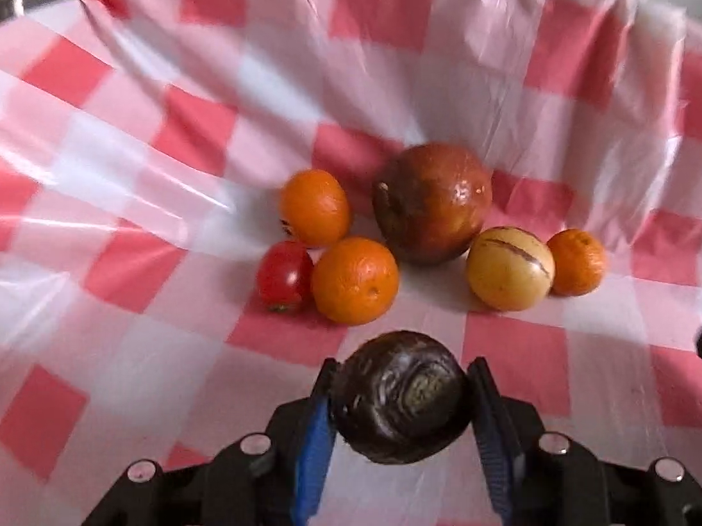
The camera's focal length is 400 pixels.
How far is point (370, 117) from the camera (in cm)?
22.3
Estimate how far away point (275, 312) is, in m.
0.194
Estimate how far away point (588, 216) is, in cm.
23.8
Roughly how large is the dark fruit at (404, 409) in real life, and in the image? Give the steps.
Physical span ≈ 3.5 cm
Edges: (367, 342), (430, 455)
Span in pixels = sqrt((430 - 367)^2 + (455 - 342)^2) = 129 px
